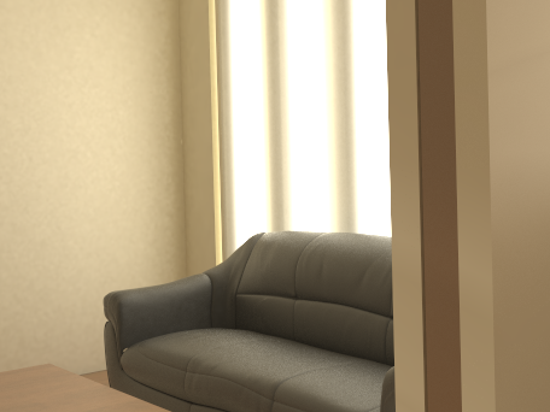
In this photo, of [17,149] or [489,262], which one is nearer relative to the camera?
[489,262]

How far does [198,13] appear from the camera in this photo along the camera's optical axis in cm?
648

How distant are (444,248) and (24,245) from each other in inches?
221

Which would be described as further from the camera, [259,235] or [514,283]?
[259,235]

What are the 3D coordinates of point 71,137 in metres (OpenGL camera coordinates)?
(-1.17, 0.40, -6.32)

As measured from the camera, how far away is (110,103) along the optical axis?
644 centimetres

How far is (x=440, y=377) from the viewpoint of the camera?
83 cm

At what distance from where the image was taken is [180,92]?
671 centimetres

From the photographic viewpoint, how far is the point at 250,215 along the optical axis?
6154 millimetres

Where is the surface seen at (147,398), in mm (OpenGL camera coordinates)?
(-582, -886, -5106)

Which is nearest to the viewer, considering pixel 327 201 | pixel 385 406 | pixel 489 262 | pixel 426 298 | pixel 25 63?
pixel 489 262

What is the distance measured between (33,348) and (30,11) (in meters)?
1.91

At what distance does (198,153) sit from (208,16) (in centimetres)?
84

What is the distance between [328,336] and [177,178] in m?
2.17

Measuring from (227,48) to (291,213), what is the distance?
3.59 ft

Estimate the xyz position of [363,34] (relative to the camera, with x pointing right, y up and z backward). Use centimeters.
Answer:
(44, 85, -522)

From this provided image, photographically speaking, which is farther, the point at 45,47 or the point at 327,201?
the point at 45,47

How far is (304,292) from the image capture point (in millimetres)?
5064

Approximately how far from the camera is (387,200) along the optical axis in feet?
17.0

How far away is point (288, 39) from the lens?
5726 millimetres

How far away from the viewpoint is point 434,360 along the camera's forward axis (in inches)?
32.7

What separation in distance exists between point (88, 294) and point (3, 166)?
3.01 ft

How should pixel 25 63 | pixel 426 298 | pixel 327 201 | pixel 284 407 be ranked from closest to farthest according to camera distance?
1. pixel 426 298
2. pixel 284 407
3. pixel 327 201
4. pixel 25 63
